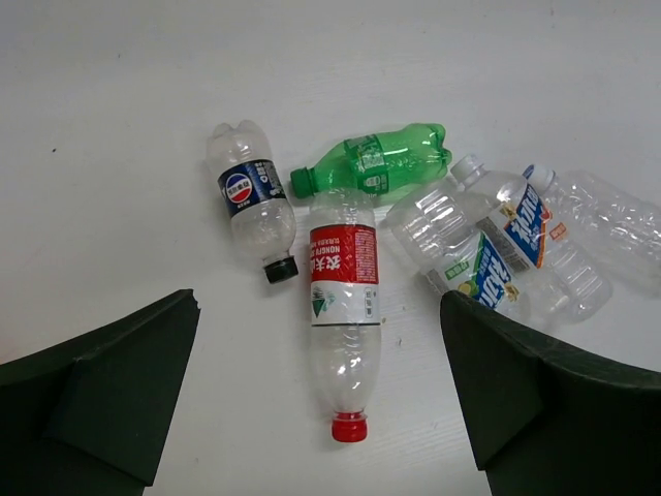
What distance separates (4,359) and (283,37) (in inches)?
16.89

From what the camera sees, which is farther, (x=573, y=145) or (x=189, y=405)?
(x=573, y=145)

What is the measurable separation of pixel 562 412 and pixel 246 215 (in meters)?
0.323

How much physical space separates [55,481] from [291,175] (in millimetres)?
348

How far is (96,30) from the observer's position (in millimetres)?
433

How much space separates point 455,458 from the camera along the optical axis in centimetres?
39.4

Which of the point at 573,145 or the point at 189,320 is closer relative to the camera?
the point at 189,320

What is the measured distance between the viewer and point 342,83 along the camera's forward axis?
456 mm

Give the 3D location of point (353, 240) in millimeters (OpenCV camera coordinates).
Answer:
(18, -12, 361)

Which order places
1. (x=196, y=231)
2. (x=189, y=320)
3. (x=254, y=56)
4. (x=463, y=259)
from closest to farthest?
(x=189, y=320) → (x=463, y=259) → (x=196, y=231) → (x=254, y=56)

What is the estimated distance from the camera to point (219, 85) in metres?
0.438

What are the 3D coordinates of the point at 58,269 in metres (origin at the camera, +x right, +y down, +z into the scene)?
(-0.263, 0.015, 0.383)

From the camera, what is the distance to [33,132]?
0.404 metres

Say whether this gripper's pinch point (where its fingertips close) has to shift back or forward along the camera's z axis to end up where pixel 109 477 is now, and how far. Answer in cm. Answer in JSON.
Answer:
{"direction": "back", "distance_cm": 5.6}

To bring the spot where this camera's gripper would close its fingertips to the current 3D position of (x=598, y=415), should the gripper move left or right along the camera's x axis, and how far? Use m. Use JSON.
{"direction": "right", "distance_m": 0.046}

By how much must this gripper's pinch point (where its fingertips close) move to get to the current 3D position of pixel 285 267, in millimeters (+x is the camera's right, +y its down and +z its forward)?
(-38, -4, 225)

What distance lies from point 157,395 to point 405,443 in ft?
1.091

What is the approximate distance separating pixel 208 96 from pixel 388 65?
20.8 centimetres

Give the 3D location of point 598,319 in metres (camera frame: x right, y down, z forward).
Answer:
(0.290, 0.072, 0.438)

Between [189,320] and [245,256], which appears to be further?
[245,256]

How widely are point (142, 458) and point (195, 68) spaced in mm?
430

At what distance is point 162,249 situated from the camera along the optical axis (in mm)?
398

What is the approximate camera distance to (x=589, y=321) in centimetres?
43.7

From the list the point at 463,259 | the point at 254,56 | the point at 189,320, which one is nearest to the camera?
the point at 189,320

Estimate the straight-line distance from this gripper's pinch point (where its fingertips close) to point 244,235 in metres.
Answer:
0.234

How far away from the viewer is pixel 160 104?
0.426m

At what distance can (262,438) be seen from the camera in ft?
1.236
